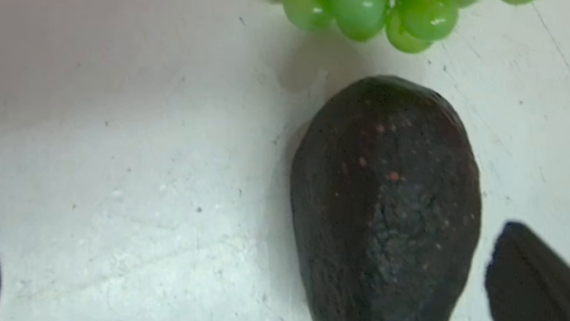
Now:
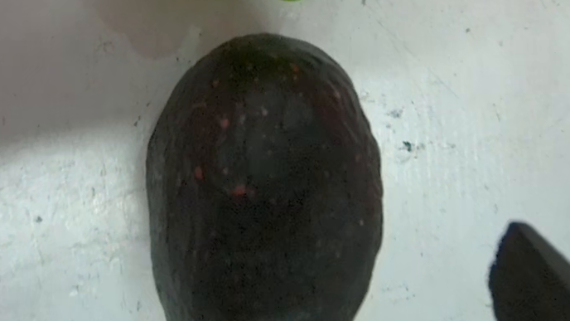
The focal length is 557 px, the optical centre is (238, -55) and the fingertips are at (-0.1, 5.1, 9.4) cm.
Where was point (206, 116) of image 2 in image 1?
[364, 123]
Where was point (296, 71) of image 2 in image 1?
[426, 100]
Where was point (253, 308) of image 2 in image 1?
[396, 270]
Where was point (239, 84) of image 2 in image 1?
[387, 103]
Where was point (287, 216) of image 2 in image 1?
[424, 202]
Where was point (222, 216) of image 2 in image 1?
[381, 194]
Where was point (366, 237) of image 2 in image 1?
[474, 228]
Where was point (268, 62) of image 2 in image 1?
[406, 91]
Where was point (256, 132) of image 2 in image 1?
[404, 137]
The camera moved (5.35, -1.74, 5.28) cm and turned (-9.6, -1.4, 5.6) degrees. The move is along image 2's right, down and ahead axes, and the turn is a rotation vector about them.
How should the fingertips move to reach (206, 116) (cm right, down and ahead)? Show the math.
Same point in image 1: (364, 123)
Lens distortion: small
Corrected for the turn = (364, 123) rotated by (9.6, 1.4, -5.6) degrees = (385, 12)
Shift in x = 385 - 206 = 179 px
Pixels from centre = 385 - 238 = 147 px
Depth = (focal length × move right - pixels from centre × move ahead) / shift = (557 × 5.35 - 147 × 5.28) / 179 = (2979.95 - 776.16) / 179 = 2203.79 / 179 = 12.3 cm
Right of the camera ≈ -0.7 cm
Down from the camera ≈ 3.5 cm
Offset = (right, down, depth) - fingertips = (-0.7, 3.5, 12.3) - (-0.1, 5.1, 9.4) = (-0.6, -1.6, 2.9) cm
Would closing now pinch that exact spot? no
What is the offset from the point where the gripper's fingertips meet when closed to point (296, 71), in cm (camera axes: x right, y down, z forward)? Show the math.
Same point in image 1: (426, 100)
Lens distortion: small
Corrected for the turn = (426, 100) rotated by (9.6, 1.4, -5.6) degrees = (445, -15)
Shift in x = 445 - 296 = 149 px
Pixels from centre = 445 - 238 = 207 px
Depth = (focal length × move right - pixels from centre × move ahead) / shift = (557 × 5.35 - 207 × 5.28) / 149 = (2979.95 - 1092.96) / 149 = 1886.99 / 149 = 12.7 cm
Right of the camera ≈ 1.3 cm
Down from the camera ≈ 2.7 cm
Offset = (right, down, depth) - fingertips = (1.3, 2.7, 12.7) - (-0.1, 5.1, 9.4) = (1.4, -2.4, 3.3) cm
Would closing now pinch that exact spot? no
